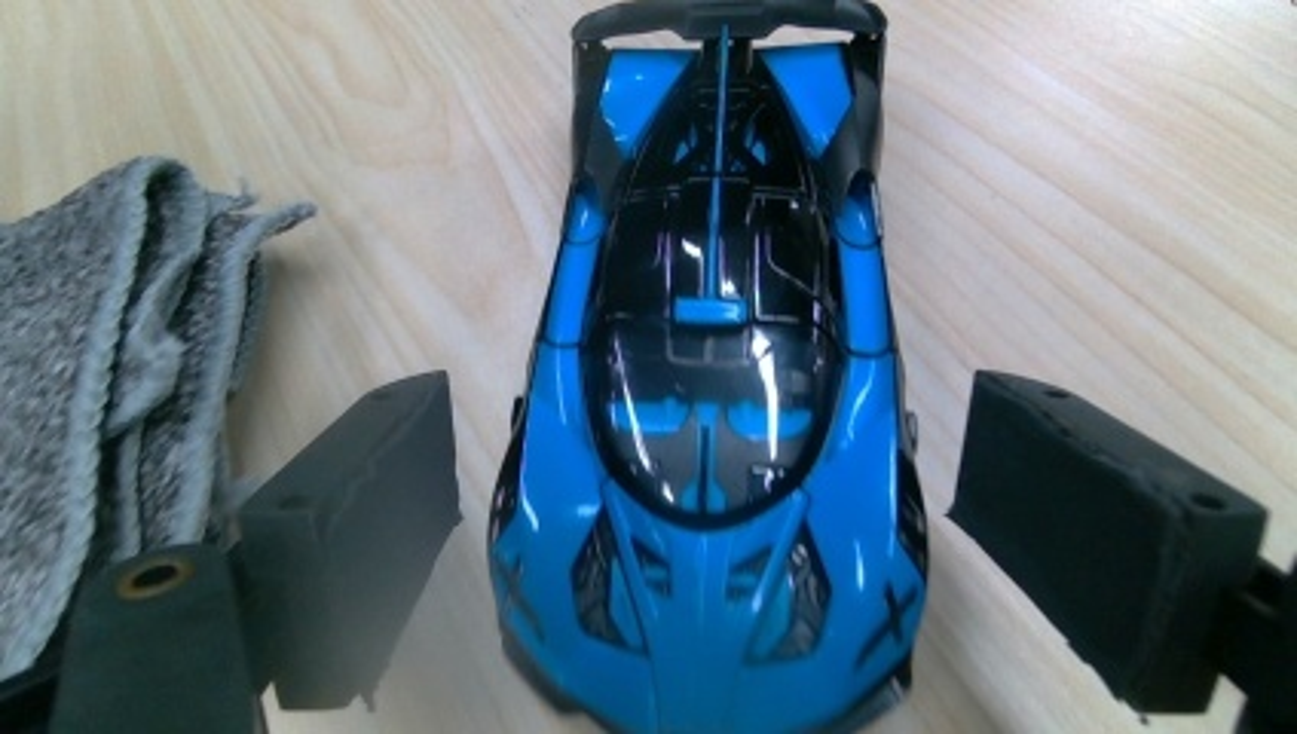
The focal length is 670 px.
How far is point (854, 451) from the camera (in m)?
0.10
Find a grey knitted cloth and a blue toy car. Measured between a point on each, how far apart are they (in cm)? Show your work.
Grey knitted cloth: at (133, 282), depth ≈ 12.4 cm
Blue toy car: at (708, 530), depth ≈ 10.0 cm
Offset across the image ≈ 11.4 cm
Depth offset = 12.4 - 10.0 = 2.4 cm
Total distance = √(offset across the image² + depth offset²) = √(11.4² + 2.4²) = 11.6 cm
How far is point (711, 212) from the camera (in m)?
0.12
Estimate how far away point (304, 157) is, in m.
0.18
